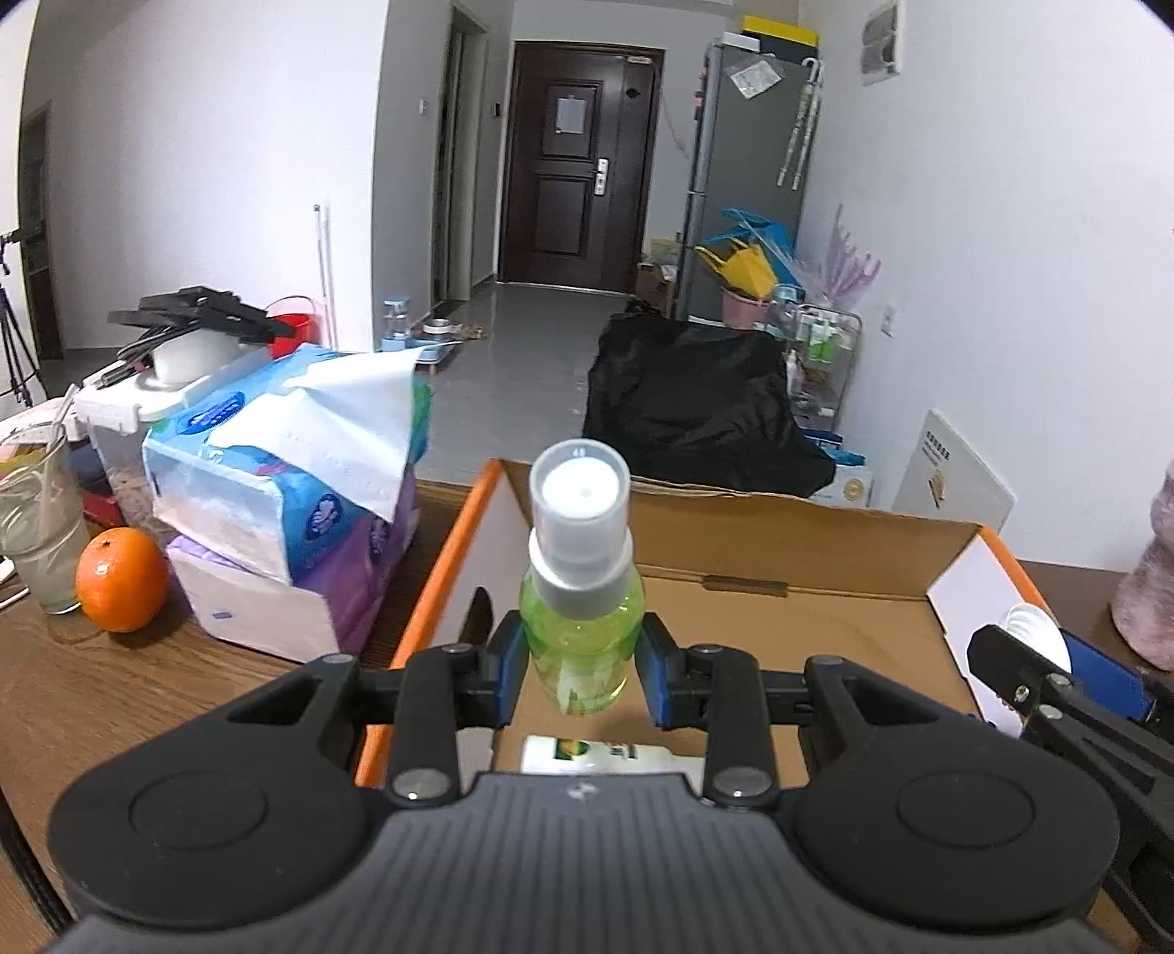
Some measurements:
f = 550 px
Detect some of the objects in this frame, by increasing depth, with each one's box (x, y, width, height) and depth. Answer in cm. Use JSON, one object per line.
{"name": "blue tissue pack", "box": [143, 345, 288, 238], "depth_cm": 19.7}
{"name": "white tube", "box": [521, 736, 183, 58], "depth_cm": 20.1}
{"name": "clear plastic container", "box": [73, 347, 198, 198], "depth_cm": 22.4}
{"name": "purple tissue pack", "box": [167, 467, 253, 195], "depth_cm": 23.3}
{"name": "cardboard box", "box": [357, 462, 687, 323], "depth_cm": 33.9}
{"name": "clear plastic container", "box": [766, 284, 35, 61], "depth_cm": 176.4}
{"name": "gray refrigerator", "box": [672, 41, 137, 280], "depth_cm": 221.0}
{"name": "clear plastic container", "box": [380, 297, 32, 55], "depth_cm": 249.4}
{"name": "brown door", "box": [500, 43, 163, 249], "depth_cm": 360.0}
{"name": "cardboard box", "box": [634, 263, 40, 53], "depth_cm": 381.5}

